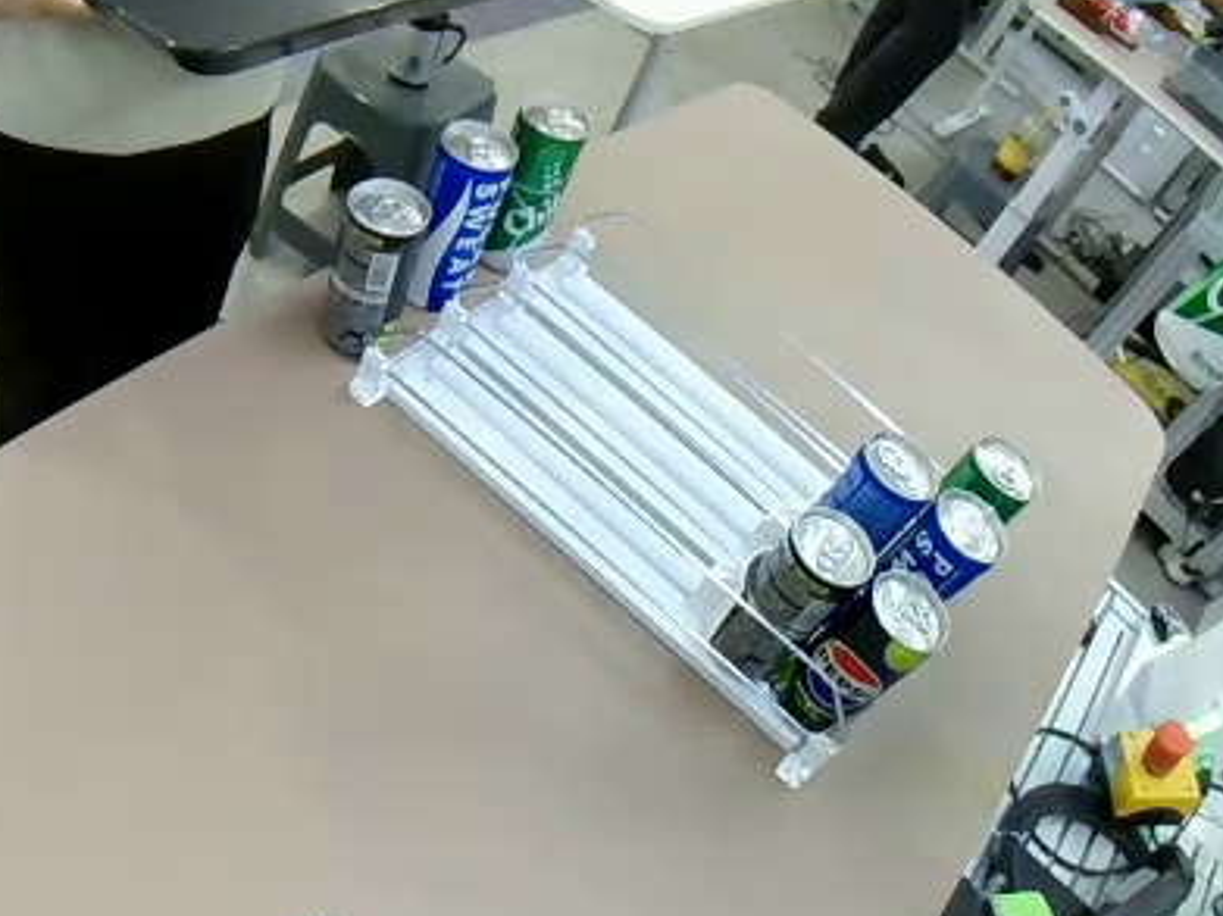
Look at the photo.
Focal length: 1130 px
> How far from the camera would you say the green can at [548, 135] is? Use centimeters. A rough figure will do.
approximately 73 cm
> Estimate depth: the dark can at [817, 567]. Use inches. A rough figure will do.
approximately 24 in
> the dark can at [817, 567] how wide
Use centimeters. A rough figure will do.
approximately 5 cm
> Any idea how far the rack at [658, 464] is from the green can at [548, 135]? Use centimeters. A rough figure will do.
approximately 24 cm
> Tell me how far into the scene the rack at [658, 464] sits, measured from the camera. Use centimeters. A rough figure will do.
approximately 76 cm
